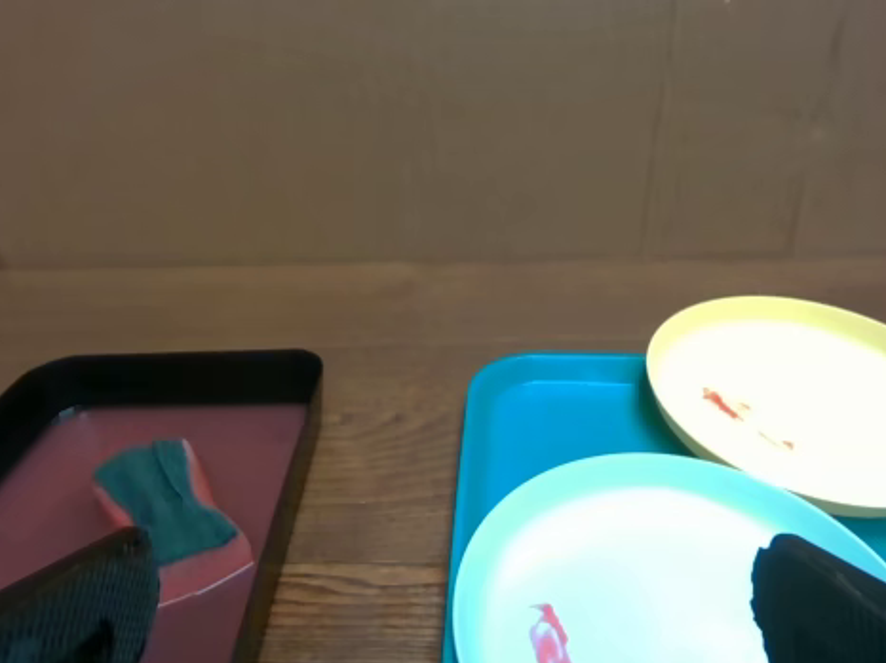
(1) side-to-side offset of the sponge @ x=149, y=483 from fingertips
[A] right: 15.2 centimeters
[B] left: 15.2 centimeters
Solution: B
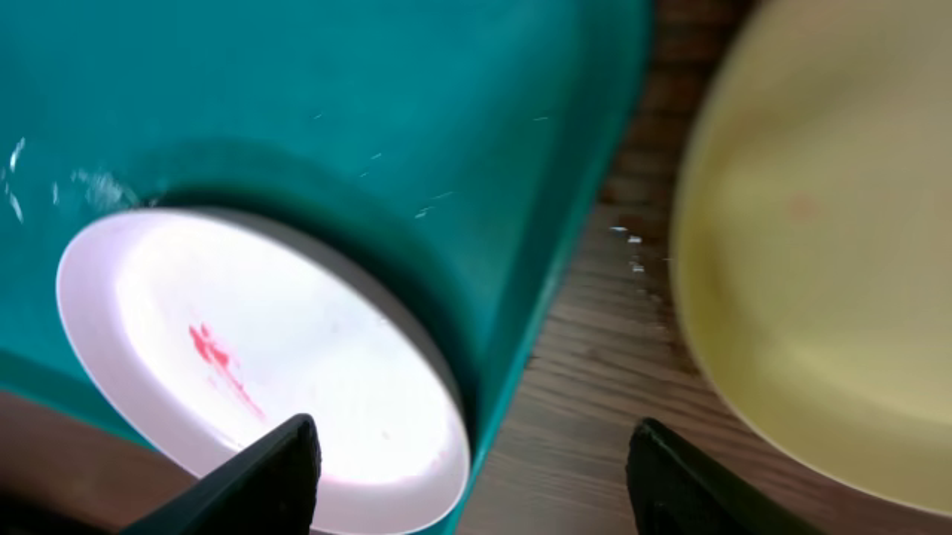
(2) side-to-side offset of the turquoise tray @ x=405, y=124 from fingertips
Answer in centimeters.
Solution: Left: 2.0 centimeters
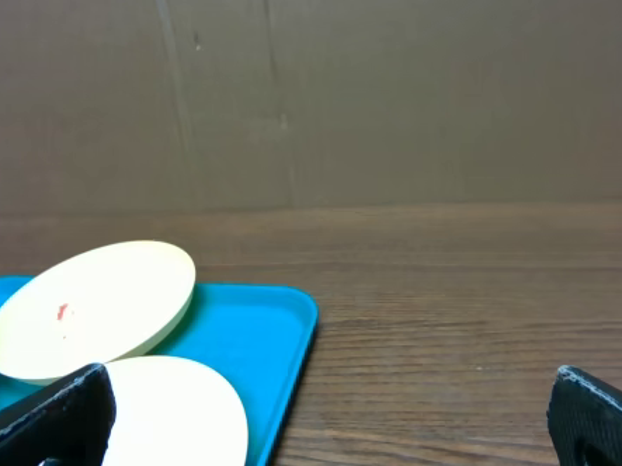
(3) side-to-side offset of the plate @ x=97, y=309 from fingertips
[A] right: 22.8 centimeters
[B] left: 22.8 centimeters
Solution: B
